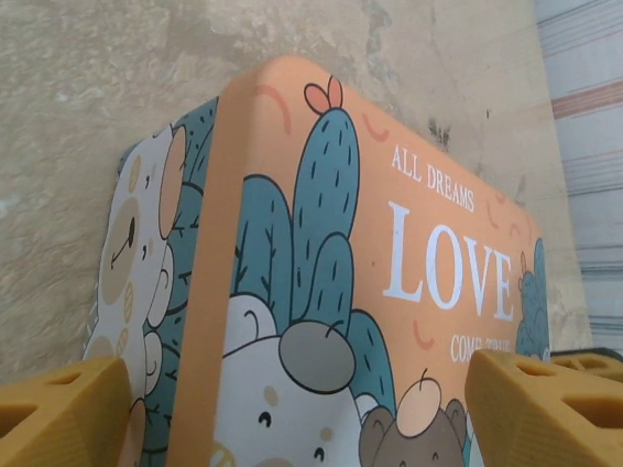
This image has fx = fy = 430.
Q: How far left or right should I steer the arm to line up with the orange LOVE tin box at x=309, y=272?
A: 0.3 centimeters to the right
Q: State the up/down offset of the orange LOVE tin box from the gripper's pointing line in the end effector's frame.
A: 2.4 centimeters up
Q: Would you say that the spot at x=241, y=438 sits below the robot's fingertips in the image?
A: yes
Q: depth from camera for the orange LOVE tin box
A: 8.7 centimeters
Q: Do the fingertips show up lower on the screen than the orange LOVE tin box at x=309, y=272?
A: yes
